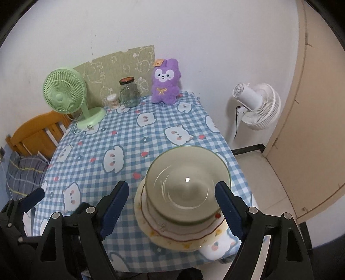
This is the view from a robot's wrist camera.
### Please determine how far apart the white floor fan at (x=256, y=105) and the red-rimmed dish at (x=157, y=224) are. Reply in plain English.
It's about 69.8 cm.

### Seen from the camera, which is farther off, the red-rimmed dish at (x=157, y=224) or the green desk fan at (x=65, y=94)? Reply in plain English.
the green desk fan

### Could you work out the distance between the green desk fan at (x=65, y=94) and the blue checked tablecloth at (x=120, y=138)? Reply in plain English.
approx 29.4 cm

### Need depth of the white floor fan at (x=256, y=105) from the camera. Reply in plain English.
Approximately 57.3 cm.

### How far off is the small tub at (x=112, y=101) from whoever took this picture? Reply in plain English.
Its depth is about 57.6 cm.

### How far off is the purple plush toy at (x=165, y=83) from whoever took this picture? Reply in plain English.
Depth: 53.5 cm.

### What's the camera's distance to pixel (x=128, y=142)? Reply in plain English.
44.1 cm or so.

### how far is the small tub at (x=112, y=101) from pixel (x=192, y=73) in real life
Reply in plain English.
Around 43.3 cm, point to point.

